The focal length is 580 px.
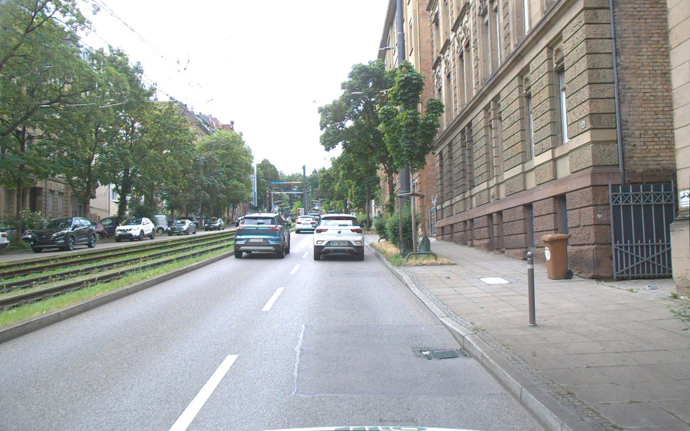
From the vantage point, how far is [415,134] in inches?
713

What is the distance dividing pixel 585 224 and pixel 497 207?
6695 millimetres

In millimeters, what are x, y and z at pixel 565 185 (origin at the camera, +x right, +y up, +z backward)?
(4963, 578, -13432)

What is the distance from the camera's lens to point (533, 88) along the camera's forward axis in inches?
607

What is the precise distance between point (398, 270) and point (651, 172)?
20.1 ft

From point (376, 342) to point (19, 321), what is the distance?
4795mm

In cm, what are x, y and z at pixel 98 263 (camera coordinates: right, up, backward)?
(-816, -160, -1876)

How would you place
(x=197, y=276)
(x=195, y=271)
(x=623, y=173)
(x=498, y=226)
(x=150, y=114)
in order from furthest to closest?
1. (x=150, y=114)
2. (x=498, y=226)
3. (x=195, y=271)
4. (x=197, y=276)
5. (x=623, y=173)

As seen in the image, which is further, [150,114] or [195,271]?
[150,114]

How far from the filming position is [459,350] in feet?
22.9

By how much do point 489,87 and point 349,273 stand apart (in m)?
8.25

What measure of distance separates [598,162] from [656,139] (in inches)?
55.3

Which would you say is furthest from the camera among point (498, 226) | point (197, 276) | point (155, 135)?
point (155, 135)

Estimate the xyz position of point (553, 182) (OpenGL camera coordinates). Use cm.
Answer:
(498, 70, -1424)

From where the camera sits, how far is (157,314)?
894 centimetres

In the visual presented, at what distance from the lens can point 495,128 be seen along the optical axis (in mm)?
19399

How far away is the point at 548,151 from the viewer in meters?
14.6

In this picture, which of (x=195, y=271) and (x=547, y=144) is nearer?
(x=547, y=144)

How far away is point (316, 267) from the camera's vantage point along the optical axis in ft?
56.2

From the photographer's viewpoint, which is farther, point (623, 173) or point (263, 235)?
point (263, 235)

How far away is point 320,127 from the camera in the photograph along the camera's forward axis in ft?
87.5

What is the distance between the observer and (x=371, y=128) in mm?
26216

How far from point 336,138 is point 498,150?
365 inches
